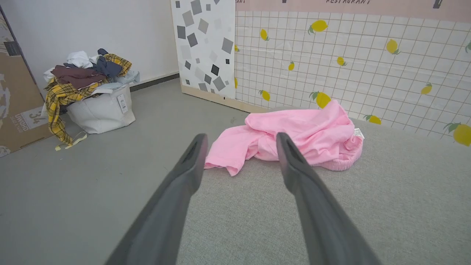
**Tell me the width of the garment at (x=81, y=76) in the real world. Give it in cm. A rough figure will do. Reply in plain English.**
A grasp on the garment at (x=81, y=76) requires a jaw opening of about 11 centimeters.

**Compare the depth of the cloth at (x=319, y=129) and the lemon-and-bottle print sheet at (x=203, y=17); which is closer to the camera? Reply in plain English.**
The nearer to the camera, of the cloth at (x=319, y=129) and the lemon-and-bottle print sheet at (x=203, y=17), is the cloth.

